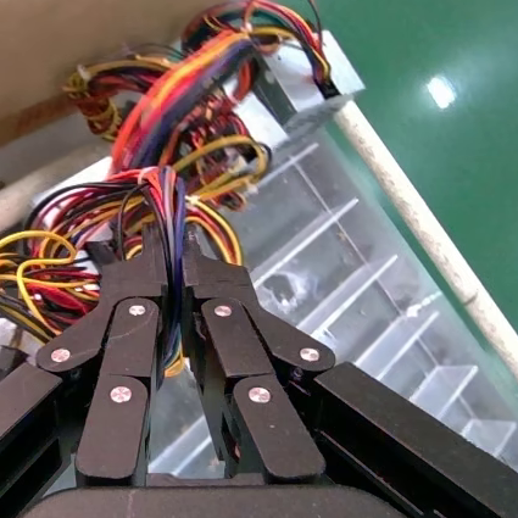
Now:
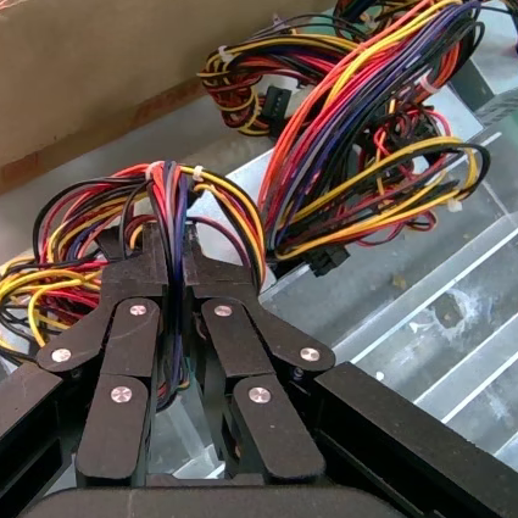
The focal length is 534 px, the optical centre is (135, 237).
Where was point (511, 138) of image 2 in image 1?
[329, 149]
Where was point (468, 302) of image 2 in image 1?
[298, 282]
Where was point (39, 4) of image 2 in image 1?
out of view
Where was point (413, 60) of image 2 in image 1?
[210, 81]
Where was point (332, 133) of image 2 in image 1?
[153, 133]
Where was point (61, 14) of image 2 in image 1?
out of view
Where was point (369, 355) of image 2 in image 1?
hidden
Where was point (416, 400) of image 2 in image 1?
hidden
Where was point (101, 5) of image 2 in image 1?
out of view
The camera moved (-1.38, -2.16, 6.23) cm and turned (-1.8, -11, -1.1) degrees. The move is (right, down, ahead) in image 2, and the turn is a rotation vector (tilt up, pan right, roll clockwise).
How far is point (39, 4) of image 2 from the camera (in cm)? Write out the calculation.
Same point in image 1: out of view, so can't triangulate
Depth ~ 26.6 cm
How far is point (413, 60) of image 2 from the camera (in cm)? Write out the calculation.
Same point in image 1: (210, 81)
Lens distortion: small
Without the rotation = (210, 81) rotated by (1.8, 11, 1.1) degrees = (324, 57)
Disparity in x = 324 - 413 = -89 px
Pixels from centre = 324 - 135 = 189 px
Depth = (focal length * move right - pixels from centre * move ahead) / disparity = (534 * (-1.38) - 189 * 6.23) / (-89) = (-736.92 - 1177.47) / (-89) = -1914.39 / (-89) = 21.5 cm
